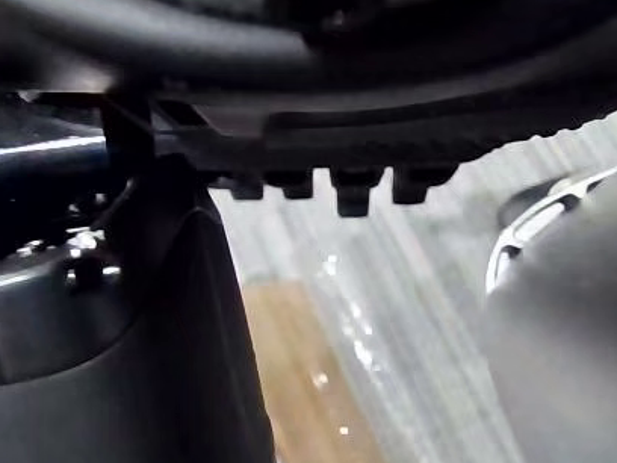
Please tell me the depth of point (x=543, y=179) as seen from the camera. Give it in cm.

Roughly 58.1 centimetres

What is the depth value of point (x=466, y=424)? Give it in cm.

Roughly 64.2 centimetres

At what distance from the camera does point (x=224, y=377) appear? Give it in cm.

Roughly 7.3 centimetres

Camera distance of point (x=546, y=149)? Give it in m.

Roughly 0.578 metres

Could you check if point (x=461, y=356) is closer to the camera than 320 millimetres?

No

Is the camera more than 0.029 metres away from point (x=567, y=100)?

Yes

